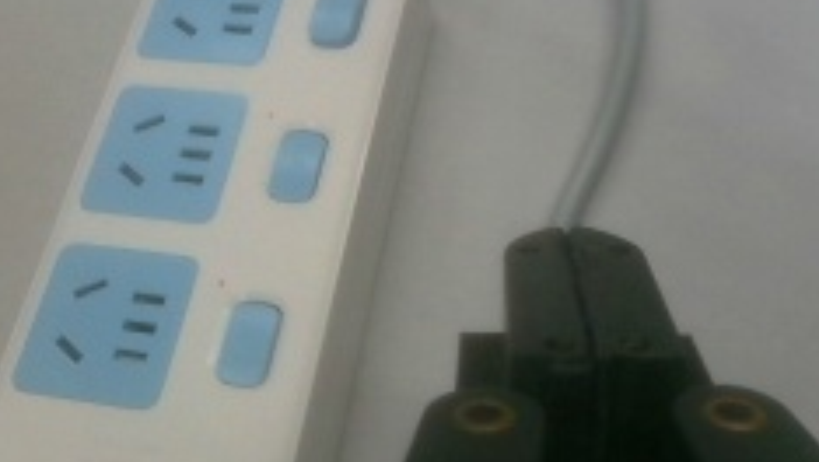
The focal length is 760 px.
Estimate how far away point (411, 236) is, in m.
0.20
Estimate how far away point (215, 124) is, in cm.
18.0
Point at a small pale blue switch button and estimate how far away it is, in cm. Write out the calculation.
Position in the image: (257, 320)
Opposite edges: (238, 387), (259, 302)
Size in the image = sqrt((259 - 238)**2 + (387 - 302)**2) = 88 px
True size ~ 1.8 cm
Depth = focal length * true size / size in the image = 760 * 1.8 / 88 = 15.5 cm
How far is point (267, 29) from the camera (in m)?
0.19
